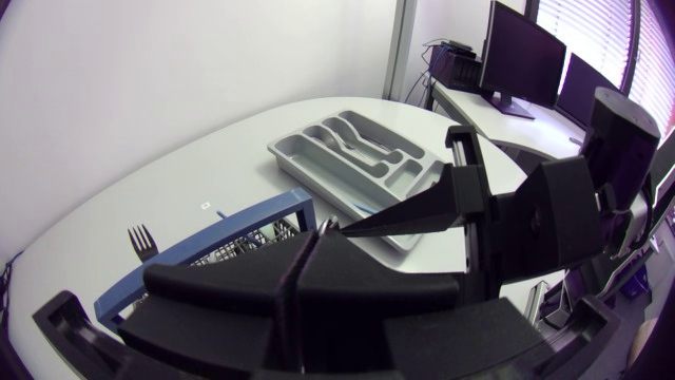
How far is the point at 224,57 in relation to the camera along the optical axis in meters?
0.574

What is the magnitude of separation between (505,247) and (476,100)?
4.068ft

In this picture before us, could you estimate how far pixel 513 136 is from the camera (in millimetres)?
785

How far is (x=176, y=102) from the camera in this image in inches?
21.03

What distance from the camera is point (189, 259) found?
0.425 feet

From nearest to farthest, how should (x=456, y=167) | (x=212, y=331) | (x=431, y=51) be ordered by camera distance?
(x=212, y=331), (x=456, y=167), (x=431, y=51)

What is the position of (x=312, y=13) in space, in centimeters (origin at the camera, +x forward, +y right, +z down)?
(70.1, -5.2, -55.5)

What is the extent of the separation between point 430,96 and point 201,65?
1.245m

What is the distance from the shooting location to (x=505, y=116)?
94.7 centimetres

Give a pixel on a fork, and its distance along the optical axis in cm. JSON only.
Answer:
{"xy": [141, 242], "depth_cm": 18.1}

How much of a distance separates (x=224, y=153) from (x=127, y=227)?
310 mm

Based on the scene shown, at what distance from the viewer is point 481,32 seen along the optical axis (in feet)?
4.584

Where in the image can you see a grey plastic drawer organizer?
(353, 164)

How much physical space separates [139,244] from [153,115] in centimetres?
47.2

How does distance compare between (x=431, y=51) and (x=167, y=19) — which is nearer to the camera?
(x=167, y=19)

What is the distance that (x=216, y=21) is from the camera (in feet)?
1.627

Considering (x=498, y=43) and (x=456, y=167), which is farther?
(x=498, y=43)

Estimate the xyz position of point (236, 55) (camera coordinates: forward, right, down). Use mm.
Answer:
(600, -264, -339)

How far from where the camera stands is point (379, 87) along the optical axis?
1.257 metres
